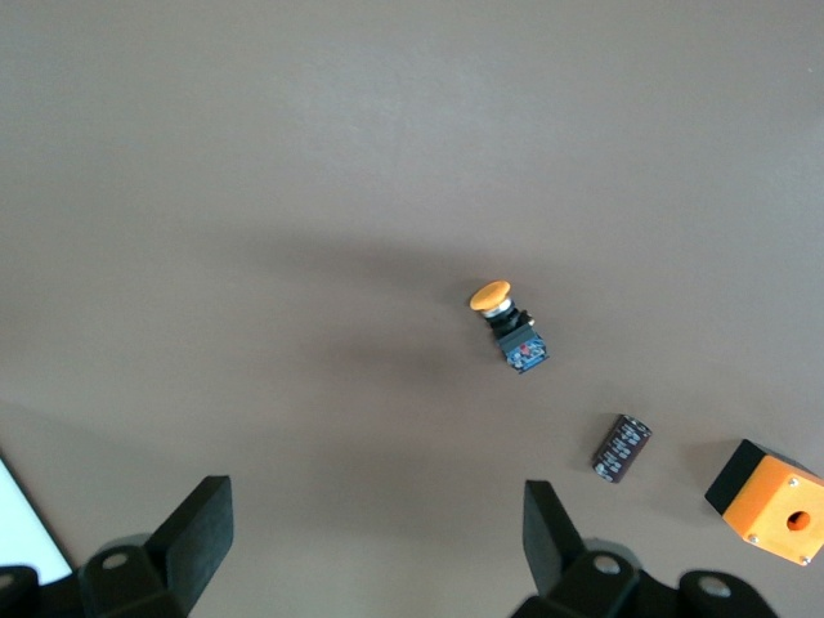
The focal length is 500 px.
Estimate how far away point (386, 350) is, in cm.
46.7
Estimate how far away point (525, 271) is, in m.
0.45
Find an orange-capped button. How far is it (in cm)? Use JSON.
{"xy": [506, 319], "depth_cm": 43.6}
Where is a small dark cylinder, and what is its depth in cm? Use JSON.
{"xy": [619, 447], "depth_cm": 47.3}
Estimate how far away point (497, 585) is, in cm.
54.0
